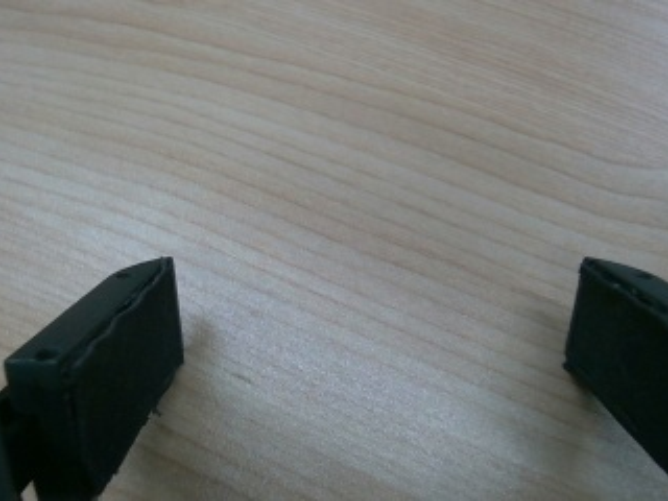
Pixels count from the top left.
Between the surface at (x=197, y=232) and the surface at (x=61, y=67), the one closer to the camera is the surface at (x=197, y=232).
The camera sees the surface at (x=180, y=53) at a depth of 14.4 centimetres.
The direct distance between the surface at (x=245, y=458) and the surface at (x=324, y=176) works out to 7.1 centimetres.
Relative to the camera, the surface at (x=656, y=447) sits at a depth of 6.7 centimetres.
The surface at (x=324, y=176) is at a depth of 12.2 centimetres.
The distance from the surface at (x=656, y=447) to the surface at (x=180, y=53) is 15.4 centimetres.
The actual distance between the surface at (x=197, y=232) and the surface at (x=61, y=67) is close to 7.8 centimetres.
